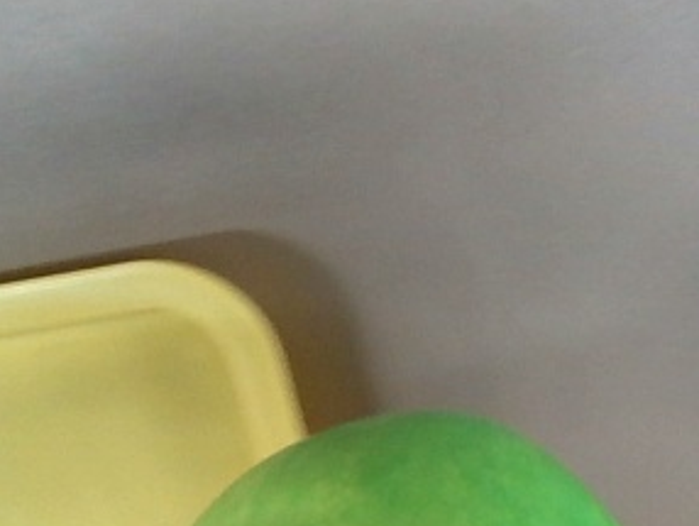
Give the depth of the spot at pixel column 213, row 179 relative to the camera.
0.302m

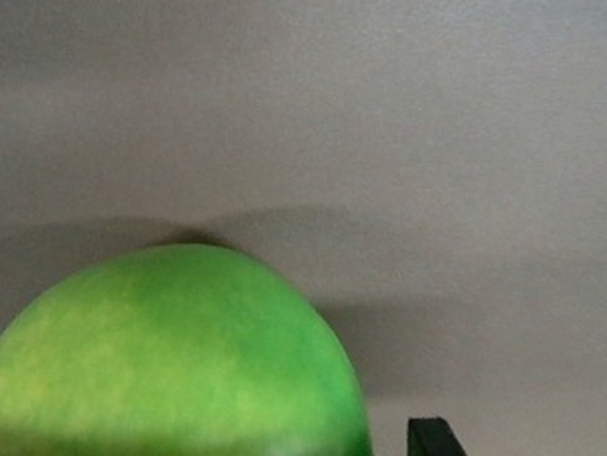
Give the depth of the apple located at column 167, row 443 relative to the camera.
0.125m

